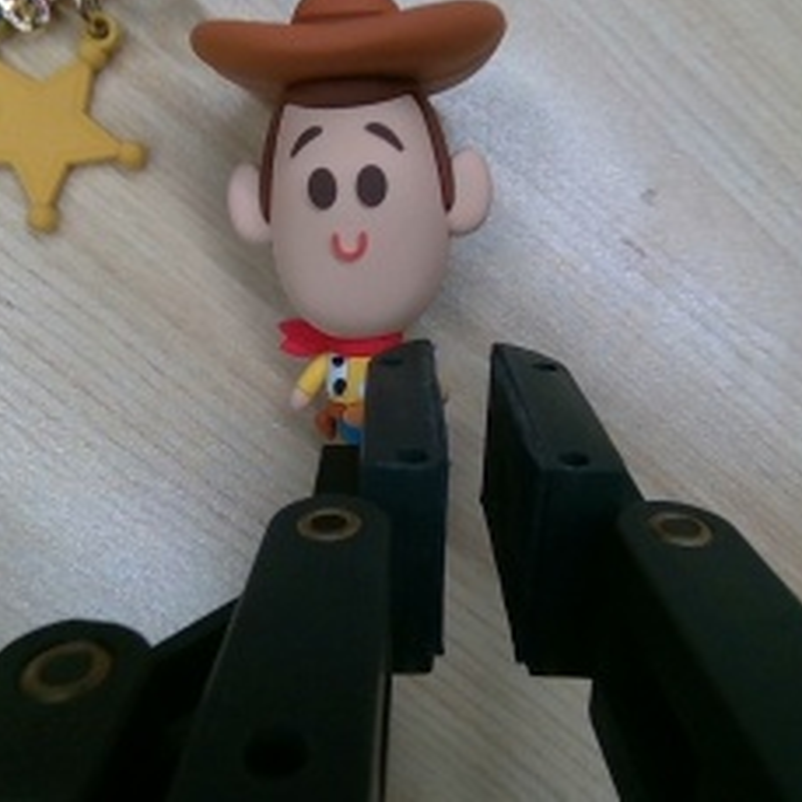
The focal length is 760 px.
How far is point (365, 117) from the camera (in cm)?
8.4
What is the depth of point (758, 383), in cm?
12.8
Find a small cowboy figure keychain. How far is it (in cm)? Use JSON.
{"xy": [358, 197], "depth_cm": 8.3}
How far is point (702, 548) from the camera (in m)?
0.069
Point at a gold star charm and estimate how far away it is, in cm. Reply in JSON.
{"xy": [40, 134], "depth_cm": 11.2}
